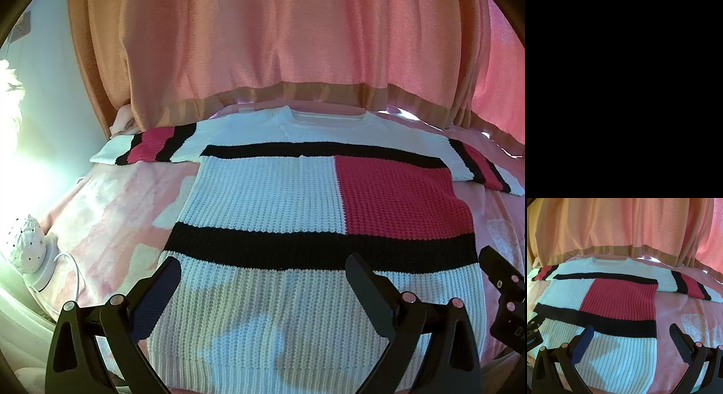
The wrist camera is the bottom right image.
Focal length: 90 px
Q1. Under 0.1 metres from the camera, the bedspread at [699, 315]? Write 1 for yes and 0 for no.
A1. 0

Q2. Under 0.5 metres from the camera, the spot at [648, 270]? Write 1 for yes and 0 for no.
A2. 1

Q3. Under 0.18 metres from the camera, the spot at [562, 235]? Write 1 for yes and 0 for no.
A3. 0

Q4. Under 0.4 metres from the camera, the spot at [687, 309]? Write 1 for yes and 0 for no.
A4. 1

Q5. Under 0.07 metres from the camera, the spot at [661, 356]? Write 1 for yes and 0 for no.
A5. 0

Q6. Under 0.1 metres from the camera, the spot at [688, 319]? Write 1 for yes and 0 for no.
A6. 0

